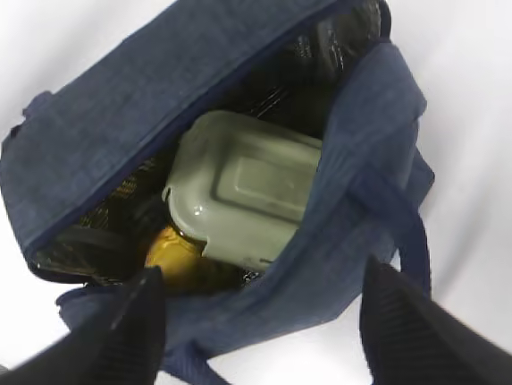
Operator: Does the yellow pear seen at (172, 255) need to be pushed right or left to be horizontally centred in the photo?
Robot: right
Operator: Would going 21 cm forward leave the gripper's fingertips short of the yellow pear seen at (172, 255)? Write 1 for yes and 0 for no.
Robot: 0
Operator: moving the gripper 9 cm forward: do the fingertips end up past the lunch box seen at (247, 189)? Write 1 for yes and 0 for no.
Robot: 0
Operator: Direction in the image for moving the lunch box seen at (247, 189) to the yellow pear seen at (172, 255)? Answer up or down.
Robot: down
